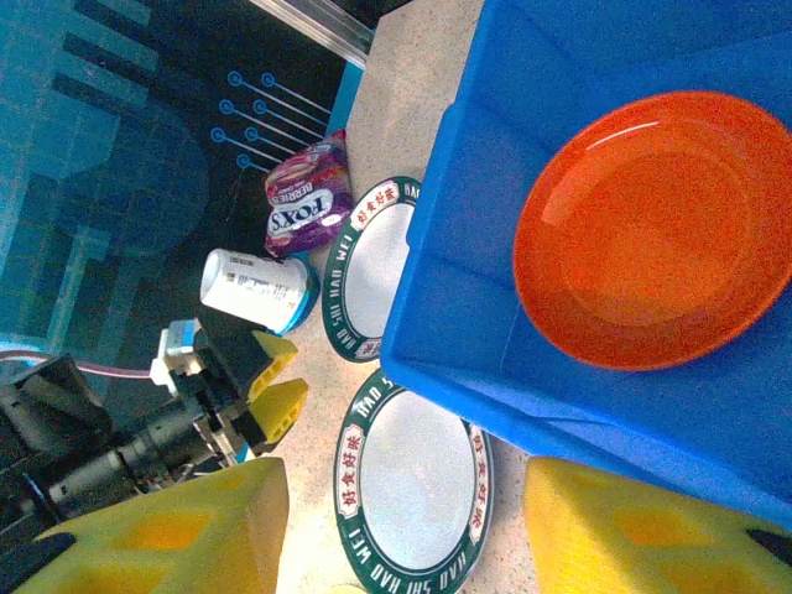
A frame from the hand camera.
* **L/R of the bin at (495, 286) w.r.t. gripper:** right
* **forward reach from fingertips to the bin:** 218 mm
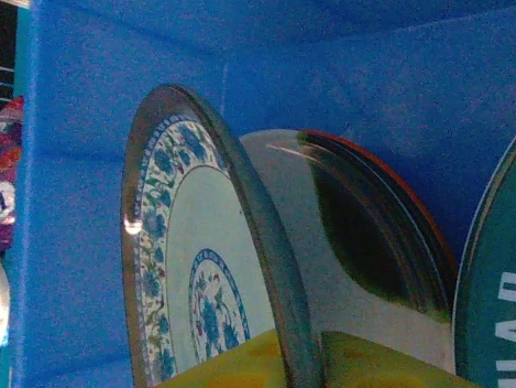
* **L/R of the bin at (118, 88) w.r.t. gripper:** left
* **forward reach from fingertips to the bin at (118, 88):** 124 mm
